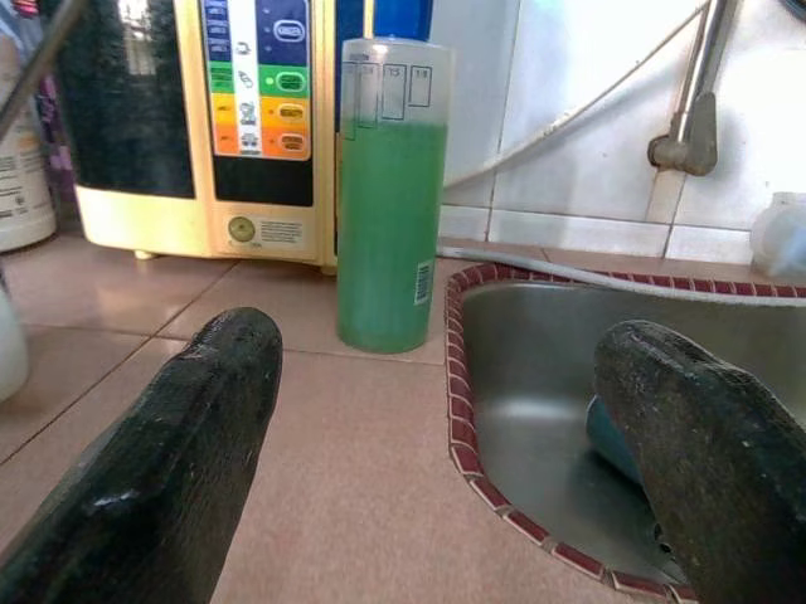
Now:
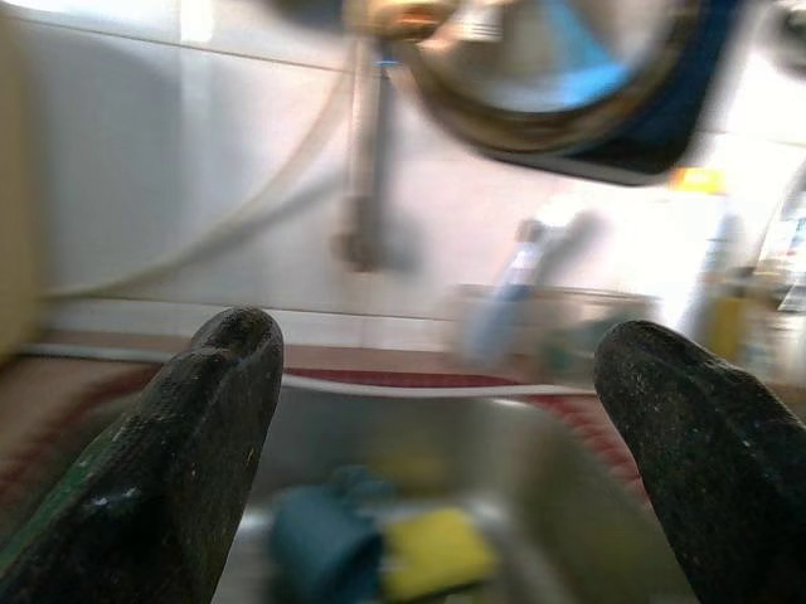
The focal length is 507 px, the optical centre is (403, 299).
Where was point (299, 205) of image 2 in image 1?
[617, 108]
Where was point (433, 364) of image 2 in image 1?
[744, 274]
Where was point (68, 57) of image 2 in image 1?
out of view
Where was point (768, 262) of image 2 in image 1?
out of view
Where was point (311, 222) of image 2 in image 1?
[627, 125]
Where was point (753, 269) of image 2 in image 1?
out of view
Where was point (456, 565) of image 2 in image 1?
hidden
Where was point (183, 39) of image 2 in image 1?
out of view
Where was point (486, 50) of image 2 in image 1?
out of view
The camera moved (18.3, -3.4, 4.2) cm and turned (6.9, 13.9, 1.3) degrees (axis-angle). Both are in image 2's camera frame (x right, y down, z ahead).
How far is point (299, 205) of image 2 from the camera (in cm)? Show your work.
Same point in image 1: (617, 108)
Lens distortion: small
Corrected for the turn = (617, 108) rotated by (-6.9, -13.9, -1.3) degrees = (475, 182)
Disparity in x = 475 - 299 = 176 px
Pixels from centre = 475 - 403 = 72 px
Depth = (focal length * move right - pixels from centre * move ahead) / disparity = (507 * 18.3 - 72 * 4.2) / 176 = (9278.1 - 302.4) / 176 = 8975.7 / 176 = 51.0 cm
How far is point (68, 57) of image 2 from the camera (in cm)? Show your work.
Same point in image 1: out of view, so can't triangulate
Estimated depth ~ 44.0 cm
